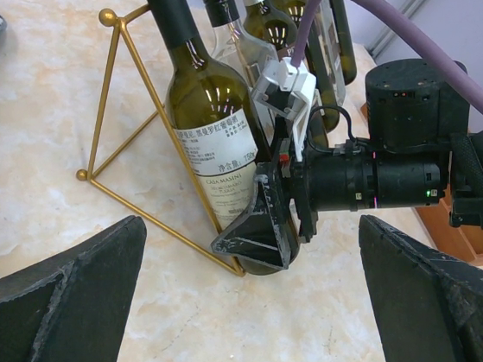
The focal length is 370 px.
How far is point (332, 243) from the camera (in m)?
0.508
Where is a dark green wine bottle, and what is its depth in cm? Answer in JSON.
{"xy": [210, 109], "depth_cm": 29.5}
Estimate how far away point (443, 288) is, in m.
0.085
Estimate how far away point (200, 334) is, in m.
0.361
